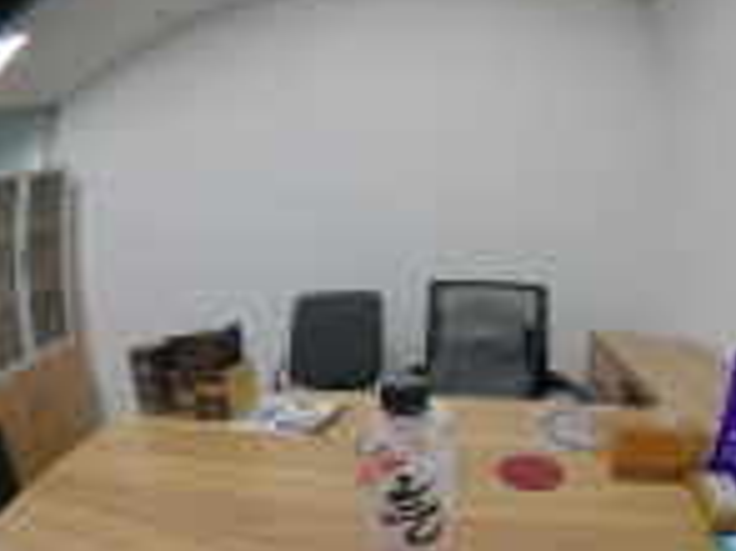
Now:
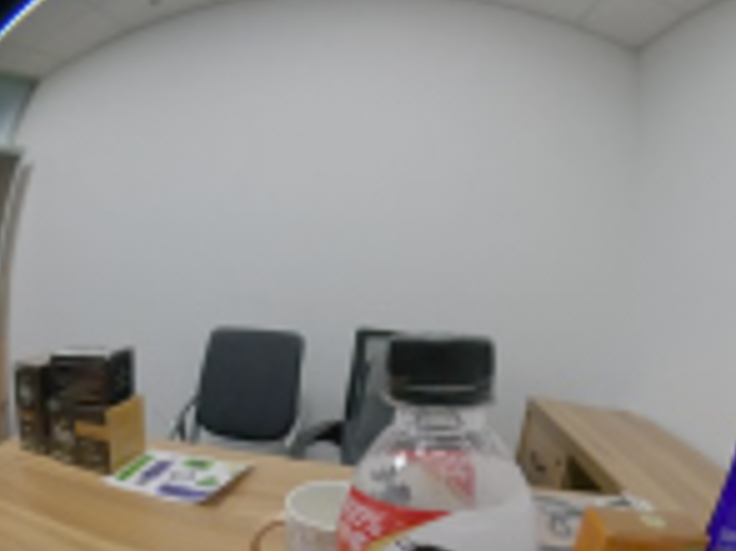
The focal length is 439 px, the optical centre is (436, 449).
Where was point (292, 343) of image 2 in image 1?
[371, 300]
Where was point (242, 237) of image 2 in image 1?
[310, 211]
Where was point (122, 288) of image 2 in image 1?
[201, 270]
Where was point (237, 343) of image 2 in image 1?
[320, 305]
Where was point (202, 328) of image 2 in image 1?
[286, 296]
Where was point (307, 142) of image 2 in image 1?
[354, 119]
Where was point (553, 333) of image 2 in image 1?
[611, 268]
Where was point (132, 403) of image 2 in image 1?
[245, 364]
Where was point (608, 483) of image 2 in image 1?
[651, 399]
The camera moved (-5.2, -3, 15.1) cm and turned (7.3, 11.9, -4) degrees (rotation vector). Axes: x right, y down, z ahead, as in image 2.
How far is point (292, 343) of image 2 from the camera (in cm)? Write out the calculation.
Same point in image 1: (371, 300)
Lens distortion: too large to triangulate
Depth by eye ≈ 142.1 cm
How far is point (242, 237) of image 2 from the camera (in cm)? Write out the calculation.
Same point in image 1: (310, 211)
Lens distortion: too large to triangulate
Depth by eye ≈ 148.8 cm
